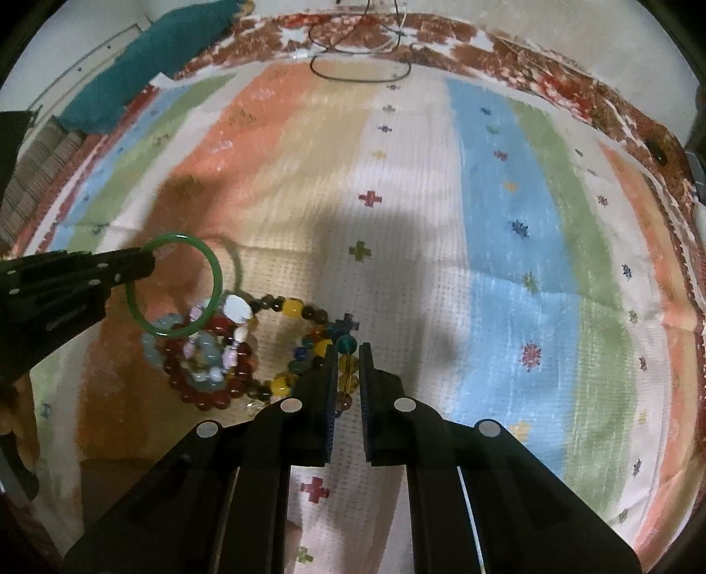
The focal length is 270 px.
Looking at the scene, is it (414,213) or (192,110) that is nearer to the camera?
(414,213)

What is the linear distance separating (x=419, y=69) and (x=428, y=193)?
1.073 ft

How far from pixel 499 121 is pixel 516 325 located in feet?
0.999

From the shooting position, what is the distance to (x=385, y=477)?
0.452ft

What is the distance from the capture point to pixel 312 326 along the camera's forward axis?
18.1 centimetres

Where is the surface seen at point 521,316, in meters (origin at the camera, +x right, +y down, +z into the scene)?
(0.128, 0.021, 0.176)

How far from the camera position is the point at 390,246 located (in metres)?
0.202

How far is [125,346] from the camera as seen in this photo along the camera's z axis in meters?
0.165

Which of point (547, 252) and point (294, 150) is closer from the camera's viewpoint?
point (547, 252)

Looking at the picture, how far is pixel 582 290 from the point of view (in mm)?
185

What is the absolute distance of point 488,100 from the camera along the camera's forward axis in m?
0.319

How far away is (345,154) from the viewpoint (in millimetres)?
248

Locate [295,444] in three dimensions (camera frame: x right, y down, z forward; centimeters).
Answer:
(-1.6, 4.3, 6.6)

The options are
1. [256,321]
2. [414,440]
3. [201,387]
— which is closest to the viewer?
[414,440]

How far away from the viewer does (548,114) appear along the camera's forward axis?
1.066 ft

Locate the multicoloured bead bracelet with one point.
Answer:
(309, 325)

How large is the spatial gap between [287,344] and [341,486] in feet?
0.333

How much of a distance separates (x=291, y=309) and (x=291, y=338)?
2.0 cm
